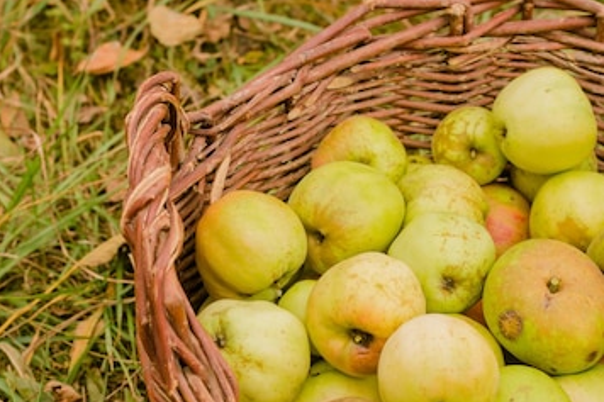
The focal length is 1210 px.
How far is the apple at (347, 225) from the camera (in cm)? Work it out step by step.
Endpoints: (303, 226), (400, 191)
Real size ≈ 19.1 cm
Size in pixels = √((400 − 303)² + (226 − 191)²) = 103 px
Distance from the camera = focal length × real size / size in pixels = 1210 × 19.1 / 103 = 224.4 cm
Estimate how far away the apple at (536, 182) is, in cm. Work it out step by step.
Endpoints: (511, 183), (598, 171)
Real size ≈ 18.0 cm
Size in pixels = √((598 − 511)² + (183 − 171)²) = 88 px
Distance from the camera = focal length × real size / size in pixels = 1210 × 18.0 / 88 = 247.5 cm
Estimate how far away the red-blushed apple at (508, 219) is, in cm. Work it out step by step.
Endpoints: (496, 183), (500, 254)
Real size ≈ 14.3 cm
Size in pixels = √((500 − 496)² + (254 − 183)²) = 71 px
Distance from the camera = focal length × real size / size in pixels = 1210 × 14.3 / 71 = 243.7 cm
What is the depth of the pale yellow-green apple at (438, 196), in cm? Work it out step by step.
Endpoints: (402, 193), (484, 193)
Real size ≈ 16.0 cm
Size in pixels = 484 − 402 = 82 px
Distance from the camera = focal length × real size / size in pixels = 1210 × 16.0 / 82 = 236.1 cm
